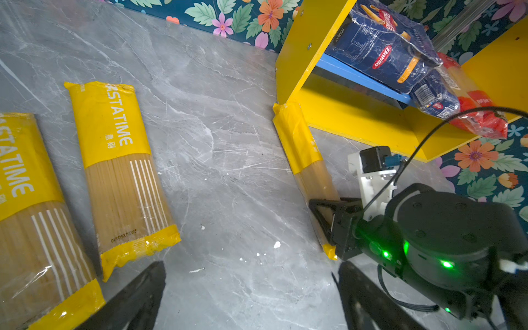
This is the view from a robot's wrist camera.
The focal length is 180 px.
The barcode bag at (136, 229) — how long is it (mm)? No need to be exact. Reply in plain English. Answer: The real-world length of the barcode bag at (136, 229) comes to approximately 254 mm.
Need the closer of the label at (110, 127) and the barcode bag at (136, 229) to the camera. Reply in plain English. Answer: Measured from the camera, the closer of the label at (110, 127) and the barcode bag at (136, 229) is the barcode bag.
